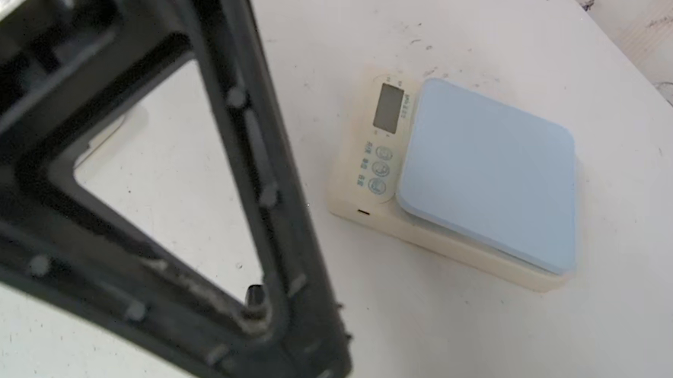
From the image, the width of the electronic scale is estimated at 7 inches.
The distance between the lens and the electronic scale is 14 inches.
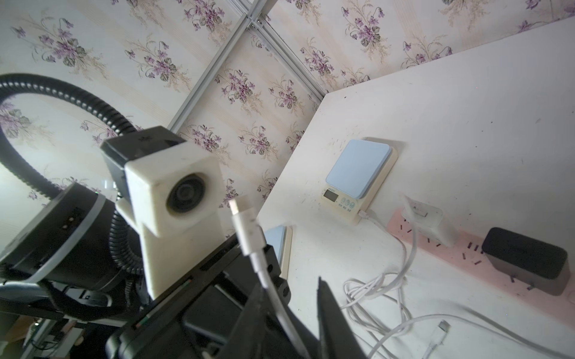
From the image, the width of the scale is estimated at 7 inches.
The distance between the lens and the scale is 17 inches.
